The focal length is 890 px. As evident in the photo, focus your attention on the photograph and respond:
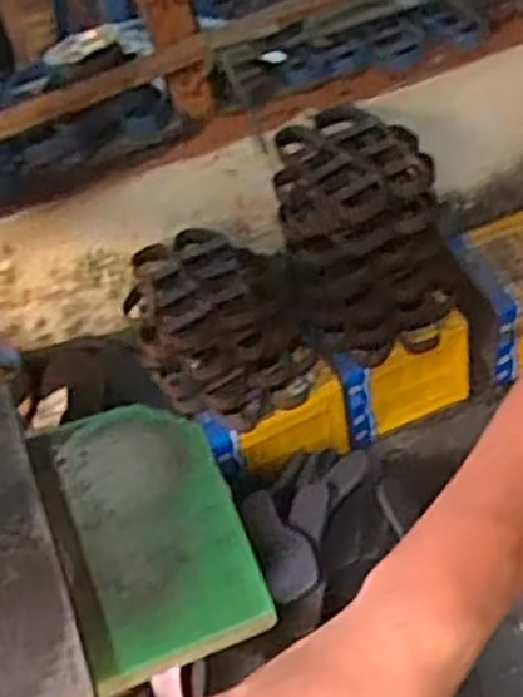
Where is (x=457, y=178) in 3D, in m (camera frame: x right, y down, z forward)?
(0.371, -0.322, 1.665)

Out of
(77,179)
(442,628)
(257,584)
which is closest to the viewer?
(442,628)

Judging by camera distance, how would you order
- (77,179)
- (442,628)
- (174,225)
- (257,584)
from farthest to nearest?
(174,225)
(77,179)
(257,584)
(442,628)

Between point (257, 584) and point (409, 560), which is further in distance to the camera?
point (257, 584)

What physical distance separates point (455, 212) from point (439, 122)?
0.748 ft

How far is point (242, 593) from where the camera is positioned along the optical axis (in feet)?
2.158

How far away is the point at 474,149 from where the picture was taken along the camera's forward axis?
5.343 ft

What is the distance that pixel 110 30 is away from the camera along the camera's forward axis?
1.315 metres

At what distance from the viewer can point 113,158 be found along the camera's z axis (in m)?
1.365

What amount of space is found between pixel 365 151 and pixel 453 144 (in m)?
0.236

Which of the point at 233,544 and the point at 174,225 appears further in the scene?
the point at 174,225

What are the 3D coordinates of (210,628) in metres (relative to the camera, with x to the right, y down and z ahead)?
(-0.037, 0.203, 0.643)

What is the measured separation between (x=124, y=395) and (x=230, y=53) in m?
0.548

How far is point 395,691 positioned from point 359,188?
1135 mm

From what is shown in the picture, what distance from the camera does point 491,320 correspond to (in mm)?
1606

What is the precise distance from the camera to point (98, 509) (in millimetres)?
720

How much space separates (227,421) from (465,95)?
2.303 ft

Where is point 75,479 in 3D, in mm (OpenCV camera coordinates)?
(-149, 107, 737)

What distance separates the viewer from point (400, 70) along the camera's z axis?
4.783ft

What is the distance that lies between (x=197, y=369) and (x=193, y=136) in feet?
1.195

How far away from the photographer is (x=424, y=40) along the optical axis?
1.440 meters

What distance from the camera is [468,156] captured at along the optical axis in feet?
5.364

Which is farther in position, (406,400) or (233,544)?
(406,400)
